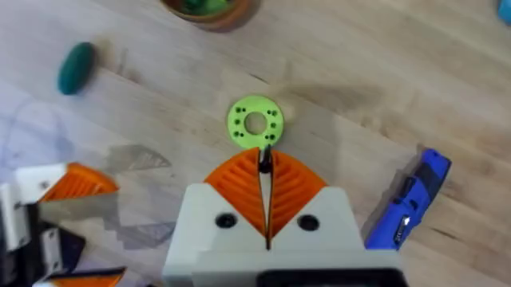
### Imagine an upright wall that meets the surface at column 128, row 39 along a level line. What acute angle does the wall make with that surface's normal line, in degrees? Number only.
0

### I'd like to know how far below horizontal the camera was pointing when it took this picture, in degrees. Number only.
80

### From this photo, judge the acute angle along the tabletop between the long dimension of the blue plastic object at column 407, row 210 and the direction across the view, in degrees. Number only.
62

